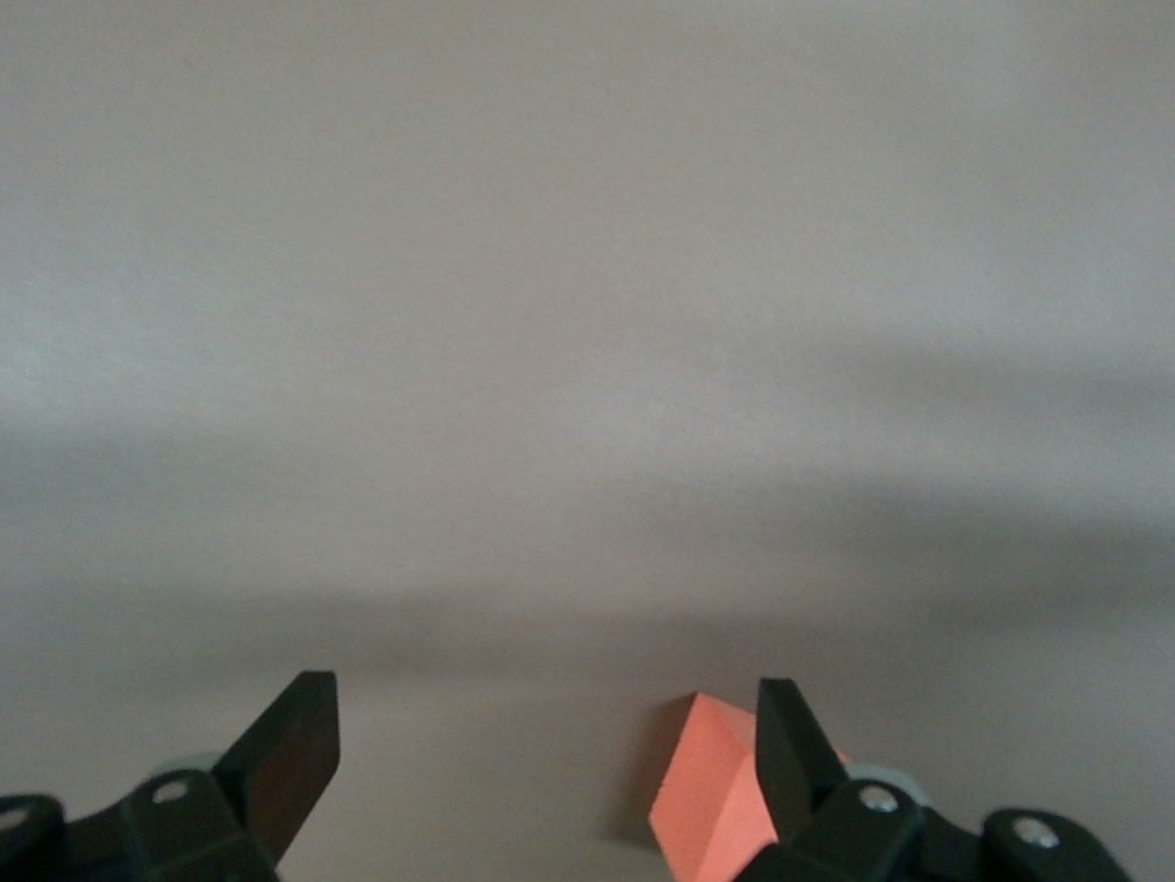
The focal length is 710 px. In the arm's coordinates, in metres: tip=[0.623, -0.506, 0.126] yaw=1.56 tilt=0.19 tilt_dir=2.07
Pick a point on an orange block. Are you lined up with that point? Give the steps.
Orange block: pixel (711, 825)
Going straight down, the gripper lands at: (515, 604)
Error right in the image ≈ 0.065 m
Error up in the image ≈ -0.072 m
Image right, in the arm's axes = (cos(yaw), sin(yaw)) = (cos(1.56), sin(1.56)) = (0.011, 1.000)
Image up, in the arm's axes = (-sin(yaw), cos(yaw)) = (-1.000, 0.011)
Move = error right * image right + error up * image up = 0.065 * (0.011, 1.000) + (-0.072) * (-1.000, 0.011) = (0.073, 0.064) m
Goal = tip + move = (0.623, -0.506) + (0.073, 0.064) = (0.696, -0.442) m
Length of the move = sqrt(0.073^2 + 0.064^2) = 0.097 m
Lined up (within 0.02 m)? 0.097 >= 0.02, so no
